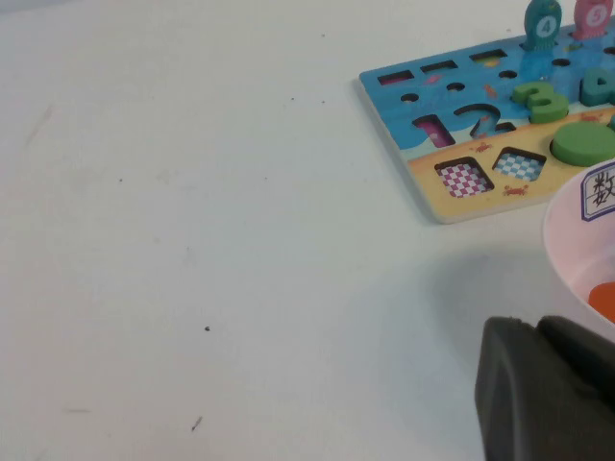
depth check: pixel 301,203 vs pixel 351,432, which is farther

pixel 301,203

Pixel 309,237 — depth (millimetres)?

333

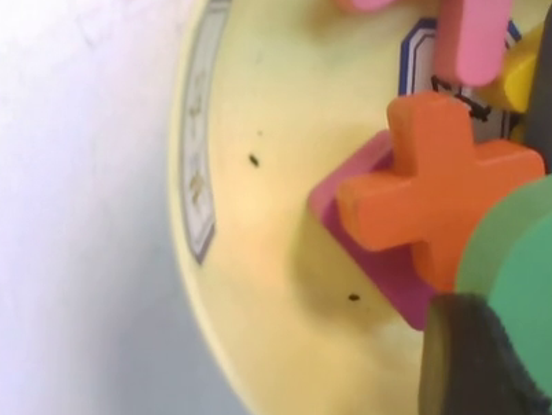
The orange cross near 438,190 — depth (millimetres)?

136

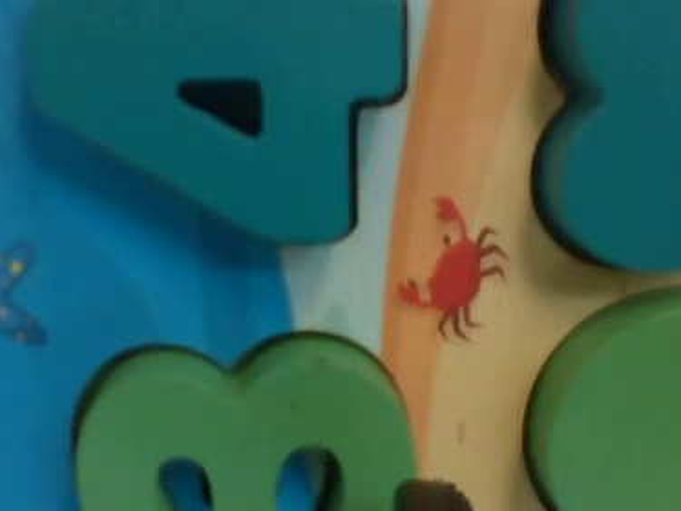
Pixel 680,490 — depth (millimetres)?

134

